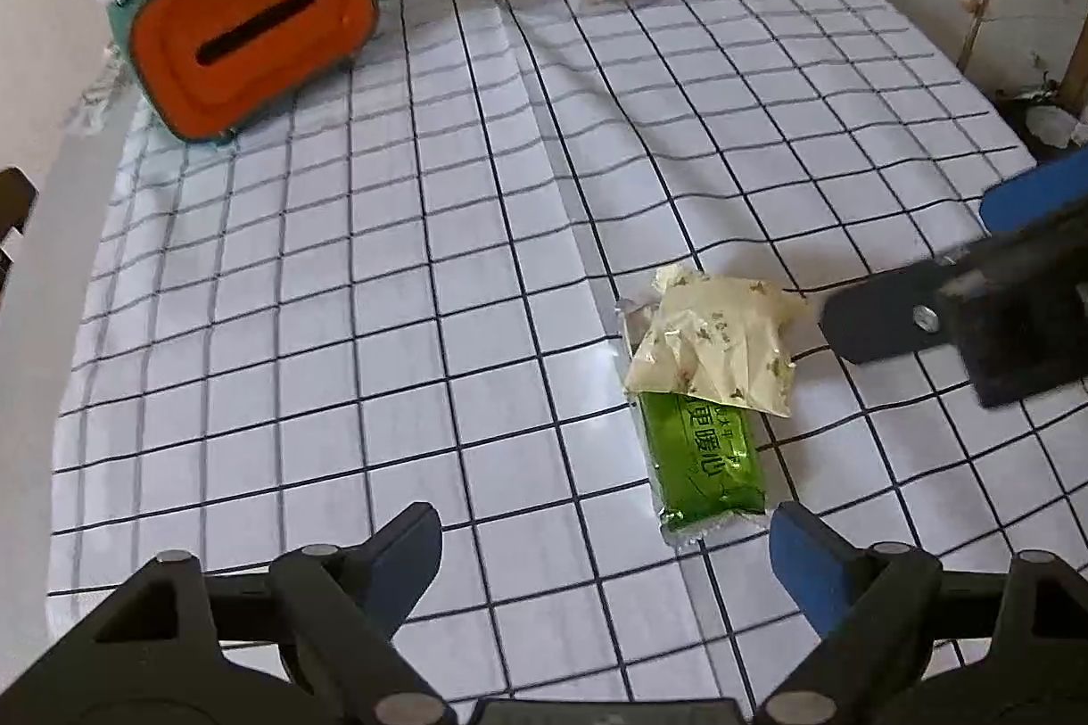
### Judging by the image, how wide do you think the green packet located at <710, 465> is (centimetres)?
4.8 centimetres

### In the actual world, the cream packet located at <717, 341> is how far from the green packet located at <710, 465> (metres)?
0.054 metres

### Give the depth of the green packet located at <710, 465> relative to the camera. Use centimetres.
27.9 centimetres

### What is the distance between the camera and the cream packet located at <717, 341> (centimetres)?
26.6 centimetres

